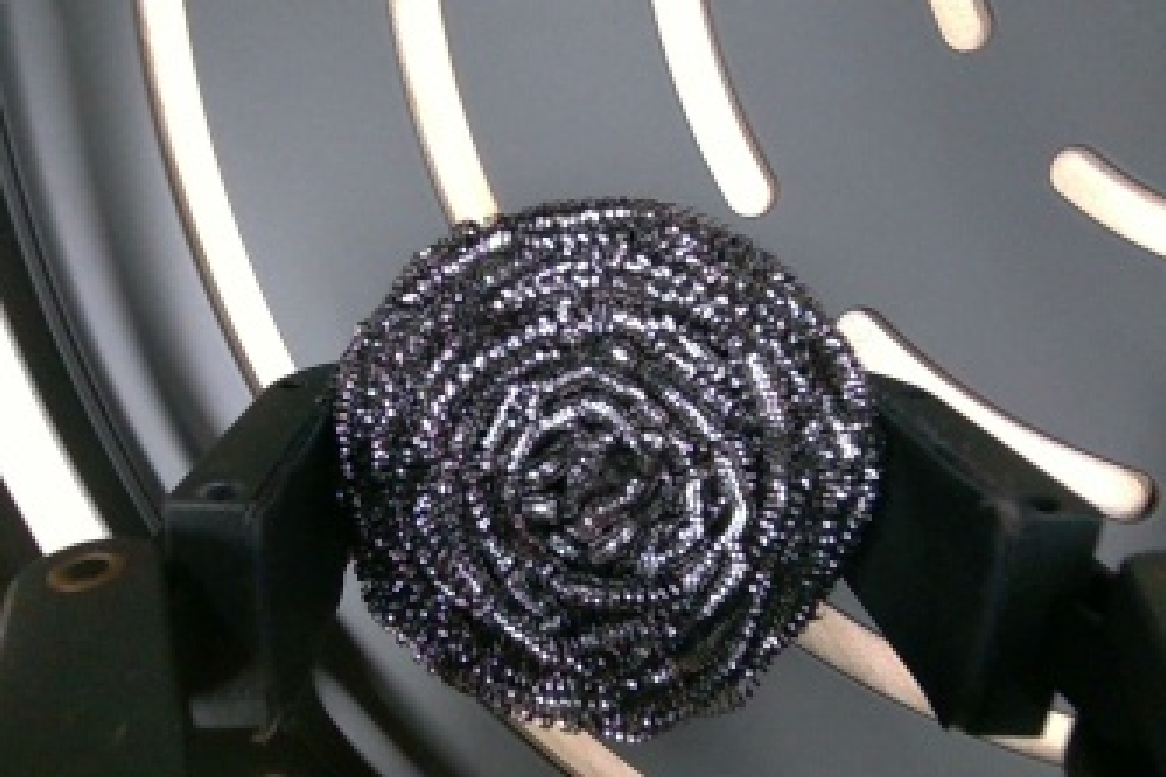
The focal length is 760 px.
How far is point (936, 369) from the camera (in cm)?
12.1
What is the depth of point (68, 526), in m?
0.129
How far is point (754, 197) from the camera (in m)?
0.120
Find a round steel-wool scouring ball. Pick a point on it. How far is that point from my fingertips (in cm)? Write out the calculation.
Where the fingertips would meet: at (573, 400), depth ≈ 11.2 cm
Round steel-wool scouring ball: at (604, 414), depth ≈ 6.8 cm
Ahead = object depth - fingertip depth = 6.8 - 11.2 = -4.4 cm
Right of the fingertips ≈ -0.1 cm
Down from the fingertips ≈ -0.1 cm
Distance = sqrt(ahead^2 + right^2 + down^2) = sqrt((-4.4)^2 + (-0.1)^2 + (-0.1)^2) = 4.4 cm
